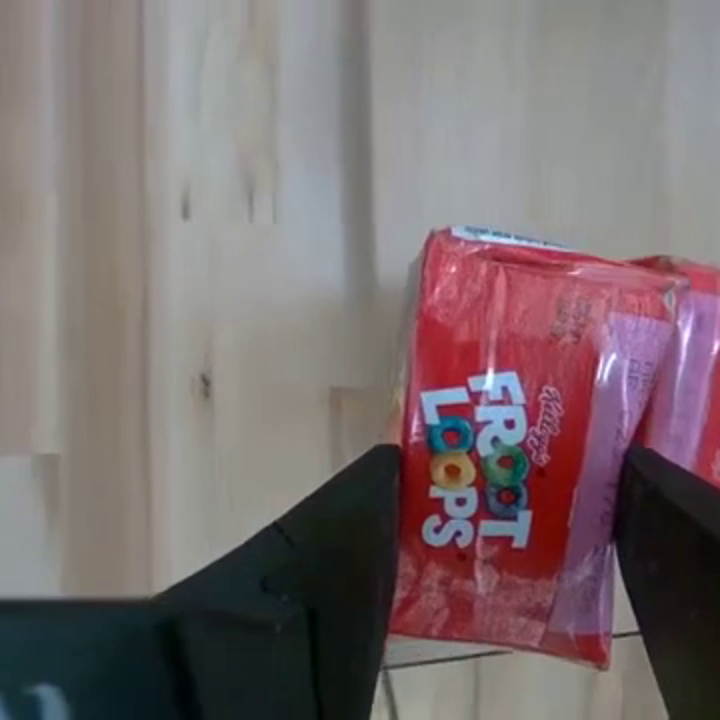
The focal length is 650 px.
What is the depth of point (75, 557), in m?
0.263
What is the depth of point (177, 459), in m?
0.270
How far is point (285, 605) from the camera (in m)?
0.056
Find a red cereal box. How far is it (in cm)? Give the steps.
Position in the image: (545, 321)
Endpoints: (488, 642), (552, 247)
Apparent size = √((552 - 488)² + (642 - 247)²) = 400 px
True size ≈ 6.5 cm
Depth = focal length × true size / apparent size = 650 × 6.5 / 400 = 10.6 cm
